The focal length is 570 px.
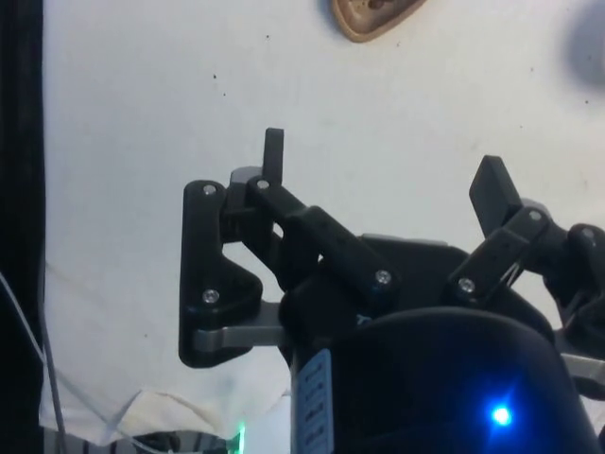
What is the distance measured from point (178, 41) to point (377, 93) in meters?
0.19

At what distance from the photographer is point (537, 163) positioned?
1.945ft

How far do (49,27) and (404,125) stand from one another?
1.092 feet

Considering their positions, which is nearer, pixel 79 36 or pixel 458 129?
pixel 79 36

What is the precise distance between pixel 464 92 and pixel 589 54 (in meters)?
0.11

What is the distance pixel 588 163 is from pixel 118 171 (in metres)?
0.48

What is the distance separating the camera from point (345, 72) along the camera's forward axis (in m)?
0.53

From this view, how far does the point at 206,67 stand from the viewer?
527 millimetres

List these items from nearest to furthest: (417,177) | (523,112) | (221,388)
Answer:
(523,112) < (417,177) < (221,388)

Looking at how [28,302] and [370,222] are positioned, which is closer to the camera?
[370,222]

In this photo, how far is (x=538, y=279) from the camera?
0.69 m

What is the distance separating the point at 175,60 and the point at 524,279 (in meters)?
0.46

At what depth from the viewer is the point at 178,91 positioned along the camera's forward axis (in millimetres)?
540

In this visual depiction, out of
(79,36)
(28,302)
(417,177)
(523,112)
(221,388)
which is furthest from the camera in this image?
(221,388)

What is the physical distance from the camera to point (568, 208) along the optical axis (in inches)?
24.68

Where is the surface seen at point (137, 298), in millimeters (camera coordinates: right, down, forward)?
(-202, 74, 695)

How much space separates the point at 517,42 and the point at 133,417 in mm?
676

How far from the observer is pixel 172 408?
2.656 ft

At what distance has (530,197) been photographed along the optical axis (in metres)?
0.62

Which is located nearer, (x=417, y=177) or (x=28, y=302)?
(x=417, y=177)

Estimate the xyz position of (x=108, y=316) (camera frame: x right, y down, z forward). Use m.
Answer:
(-0.242, 0.097, 0.712)

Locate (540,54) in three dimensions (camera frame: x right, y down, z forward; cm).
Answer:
(21.3, -16.6, 52.5)

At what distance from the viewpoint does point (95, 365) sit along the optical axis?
2.508 ft
